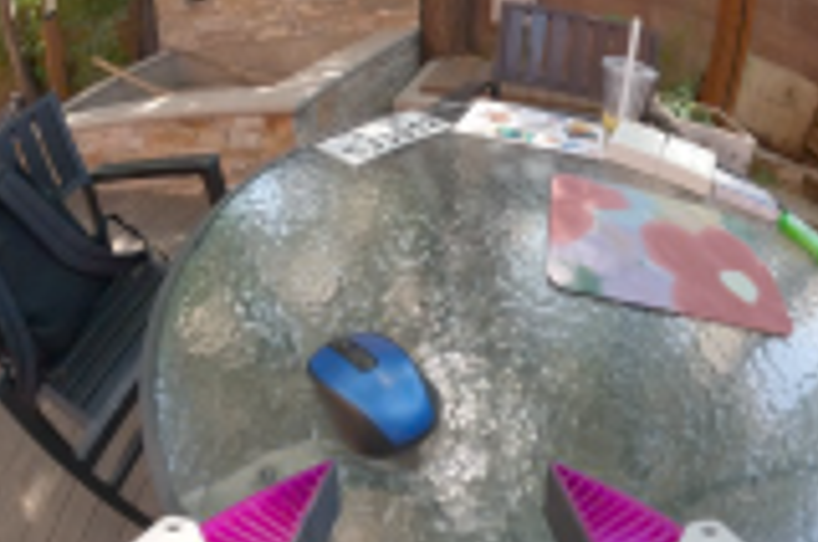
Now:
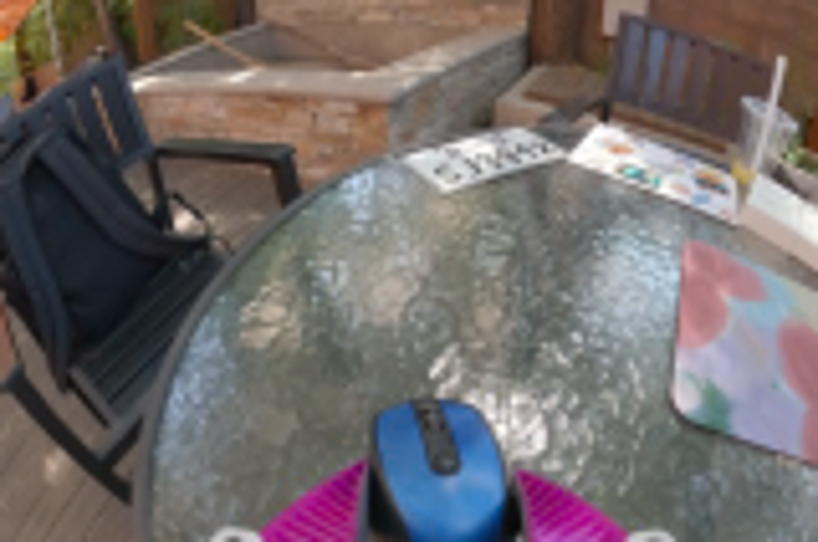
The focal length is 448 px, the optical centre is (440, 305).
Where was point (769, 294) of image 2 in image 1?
[632, 204]
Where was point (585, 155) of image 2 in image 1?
[469, 125]
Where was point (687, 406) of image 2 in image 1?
[563, 281]
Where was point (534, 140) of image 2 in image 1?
[423, 118]
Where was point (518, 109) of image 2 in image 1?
[415, 104]
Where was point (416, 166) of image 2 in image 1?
[327, 149]
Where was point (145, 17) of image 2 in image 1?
[56, 58]
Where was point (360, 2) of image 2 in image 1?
[257, 20]
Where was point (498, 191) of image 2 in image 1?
[398, 162]
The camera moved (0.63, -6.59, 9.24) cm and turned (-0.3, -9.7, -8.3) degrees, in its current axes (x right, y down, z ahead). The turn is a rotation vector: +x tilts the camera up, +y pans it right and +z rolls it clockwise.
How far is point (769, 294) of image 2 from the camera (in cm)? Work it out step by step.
Match in image 1: (632, 204)
Lens distortion: too large to triangulate
Estimated depth ≈ 32.2 cm
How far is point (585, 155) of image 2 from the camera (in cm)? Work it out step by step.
Match in image 1: (469, 125)
Lens distortion: too large to triangulate
Estimated depth ≈ 48.2 cm
